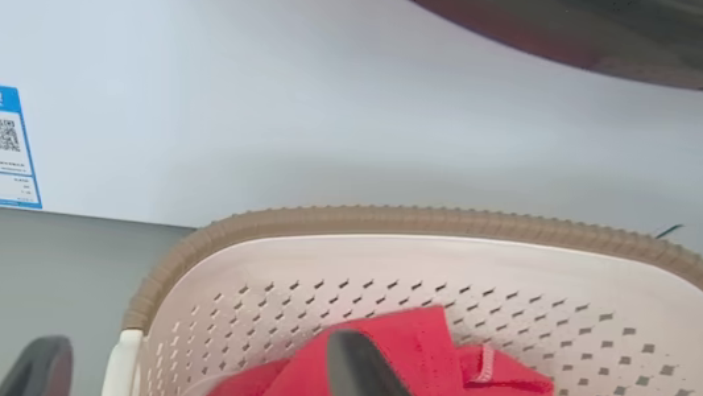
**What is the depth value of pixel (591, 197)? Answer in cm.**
40.7

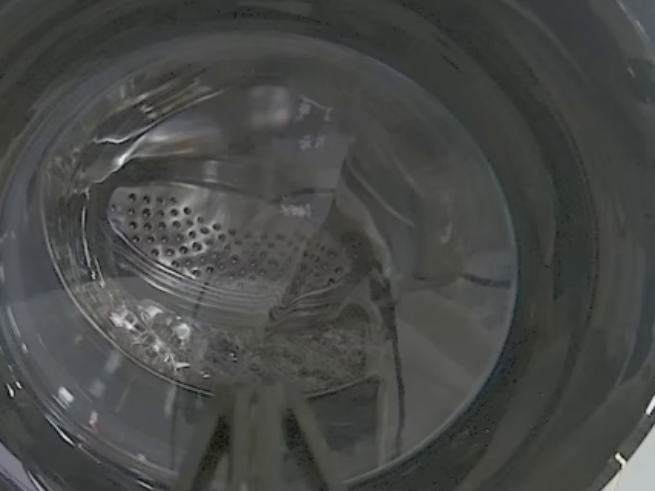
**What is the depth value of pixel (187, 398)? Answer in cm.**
54.0

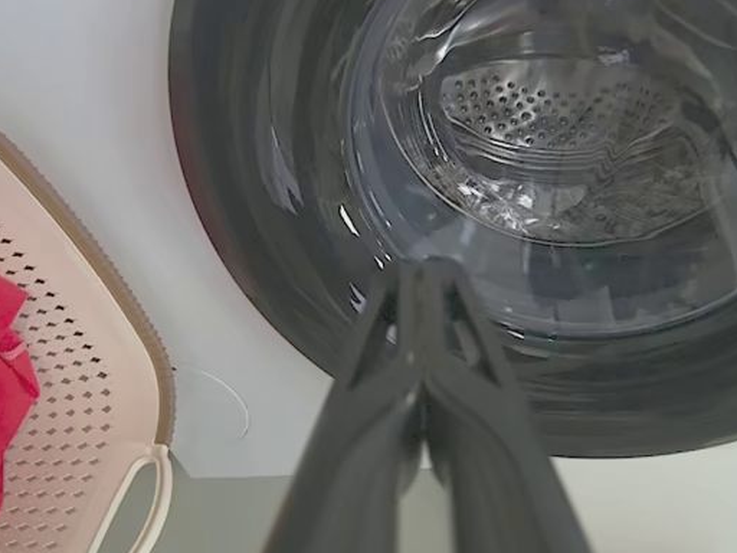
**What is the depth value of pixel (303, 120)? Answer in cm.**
47.4

